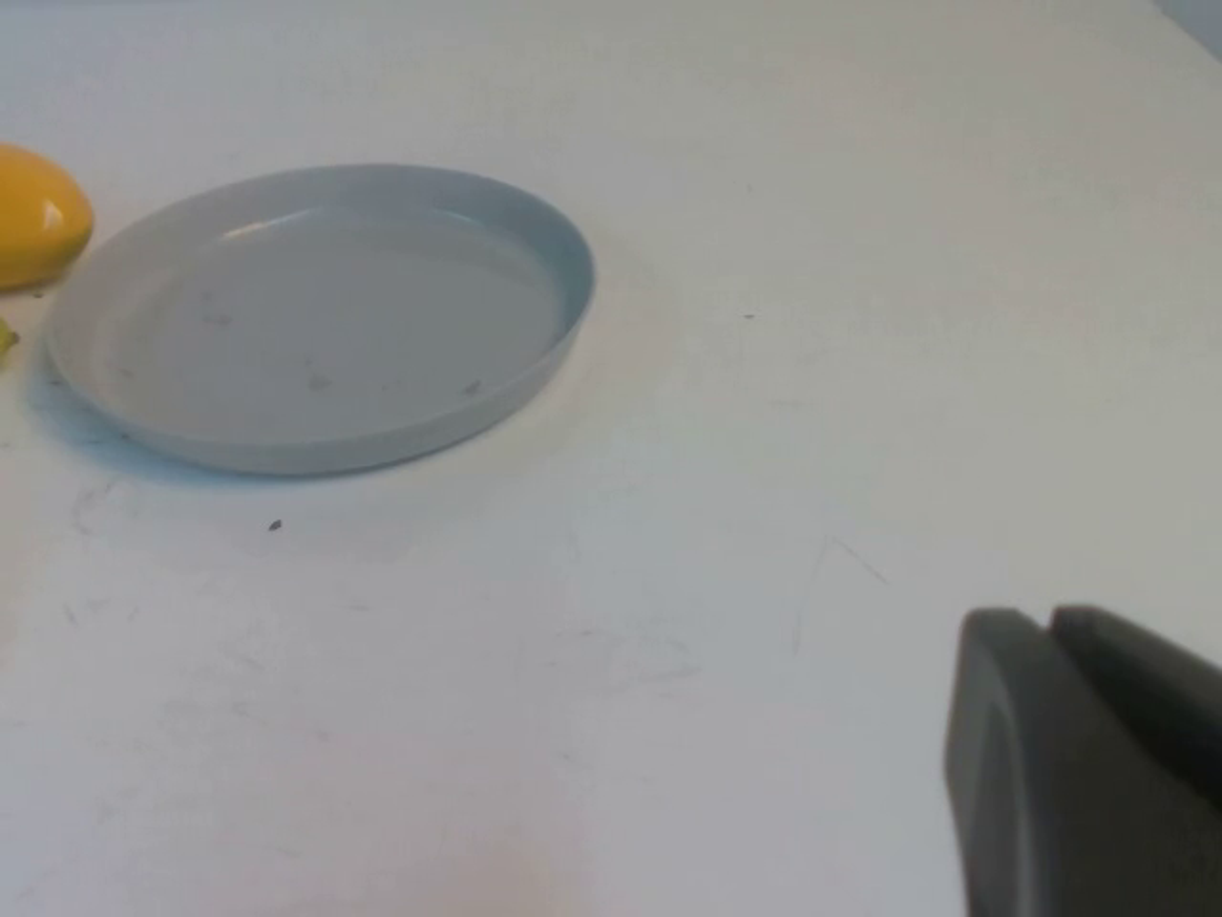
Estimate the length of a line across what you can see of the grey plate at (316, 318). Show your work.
Real span ≈ 18.9 cm
Opposite edges: (49, 352), (592, 292)
Span in pixels = √((592 - 49)² + (352 - 292)²) = 546 px
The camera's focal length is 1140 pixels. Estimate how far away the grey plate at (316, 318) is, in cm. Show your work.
Distance = focal length × real span / span in pixels = 1140 × 18.9 / 546 = 39.5 cm
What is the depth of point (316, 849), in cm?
26.0
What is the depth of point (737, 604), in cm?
31.9
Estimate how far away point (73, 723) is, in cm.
28.7
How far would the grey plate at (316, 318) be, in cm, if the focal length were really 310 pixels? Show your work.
Distance = focal length × real span / span in pixels = 310 × 18.9 / 546 = 10.7 cm
